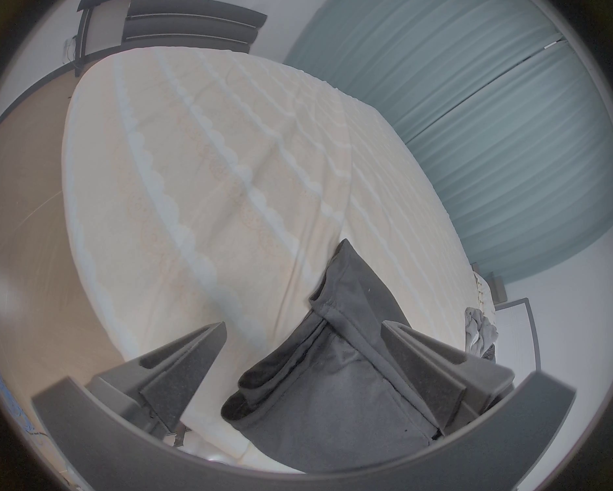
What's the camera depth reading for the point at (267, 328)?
about 4.7 inches

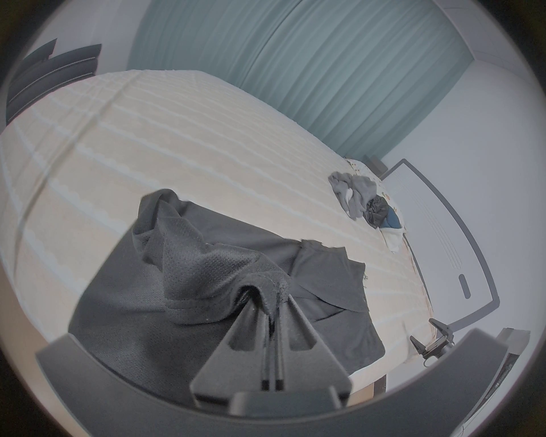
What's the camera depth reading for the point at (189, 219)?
about 6.5 inches

